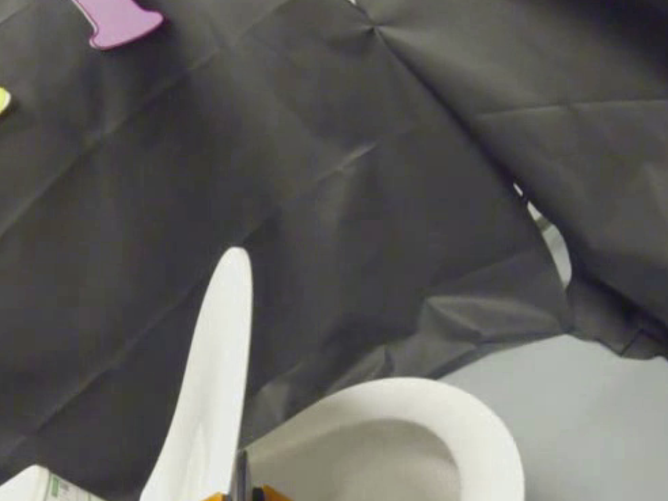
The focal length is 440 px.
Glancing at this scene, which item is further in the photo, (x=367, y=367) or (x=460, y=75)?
(x=367, y=367)

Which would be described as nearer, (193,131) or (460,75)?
(460,75)

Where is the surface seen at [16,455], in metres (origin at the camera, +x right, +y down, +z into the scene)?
(-0.824, 0.600, 0.803)

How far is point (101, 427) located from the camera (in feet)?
2.94

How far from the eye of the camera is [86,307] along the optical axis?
2.710 feet

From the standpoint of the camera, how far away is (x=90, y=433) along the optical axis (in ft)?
2.91

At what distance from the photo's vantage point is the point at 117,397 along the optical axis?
901 millimetres

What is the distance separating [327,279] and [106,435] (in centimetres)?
72.8

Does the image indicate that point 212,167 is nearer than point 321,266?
Yes

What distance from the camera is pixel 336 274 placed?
3.414 ft

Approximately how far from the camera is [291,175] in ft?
3.10

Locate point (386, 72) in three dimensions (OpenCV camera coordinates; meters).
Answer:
(0.126, -0.428, 0.842)

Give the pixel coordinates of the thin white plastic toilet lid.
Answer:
[211, 399]

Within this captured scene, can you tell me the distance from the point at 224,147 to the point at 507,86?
0.57 m

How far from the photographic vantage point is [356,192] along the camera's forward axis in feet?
3.19

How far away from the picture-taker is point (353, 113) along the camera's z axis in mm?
886

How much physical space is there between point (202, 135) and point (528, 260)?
805mm

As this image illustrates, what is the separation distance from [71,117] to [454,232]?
2.836 ft
